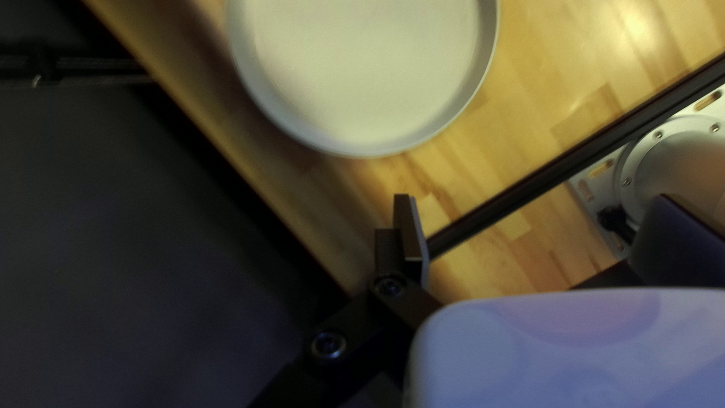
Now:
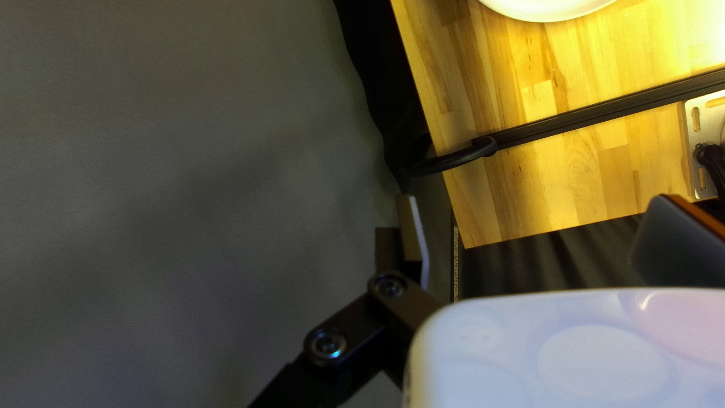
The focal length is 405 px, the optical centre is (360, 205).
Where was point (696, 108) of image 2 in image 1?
[581, 180]
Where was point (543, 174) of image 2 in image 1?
[460, 279]
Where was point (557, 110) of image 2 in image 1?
[450, 218]
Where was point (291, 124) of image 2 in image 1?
[152, 356]
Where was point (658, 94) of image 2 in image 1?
[542, 179]
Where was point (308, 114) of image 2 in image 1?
[176, 327]
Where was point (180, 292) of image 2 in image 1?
out of view
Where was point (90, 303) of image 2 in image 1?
out of view
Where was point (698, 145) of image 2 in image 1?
[598, 213]
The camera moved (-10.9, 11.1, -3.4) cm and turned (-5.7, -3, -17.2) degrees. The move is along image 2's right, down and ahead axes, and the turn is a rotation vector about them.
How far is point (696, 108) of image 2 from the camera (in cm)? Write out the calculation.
Match in image 1: (581, 180)
Lens distortion: small
Corrected for the turn = (581, 180) rotated by (5.7, 3, 17.2) degrees = (613, 211)
Shift in y = 211 - 108 = 103 px
Pixels from centre = 211 - 205 = 6 px
Depth = (focal length * move down - pixels from centre * move ahead) / shift = (405 * 11.1 - 6 * (-3.4)) / 103 = (4495.5 - (-20.4)) / 103 = 4515.9 / 103 = 43.8 cm
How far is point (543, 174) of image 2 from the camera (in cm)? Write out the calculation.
Match in image 1: (460, 279)
Lens distortion: small
Corrected for the turn = (460, 279) rotated by (5.7, 3, 17.2) degrees = (460, 268)
Shift in y = 268 - 174 = 94 px
Pixels from centre = 268 - 205 = 63 px
Depth = (focal length * move down - pixels from centre * move ahead) / shift = (405 * 11.1 - 63 * (-3.4)) / 94 = (4495.5 - (-214.2)) / 94 = 4709.7 / 94 = 50.1 cm
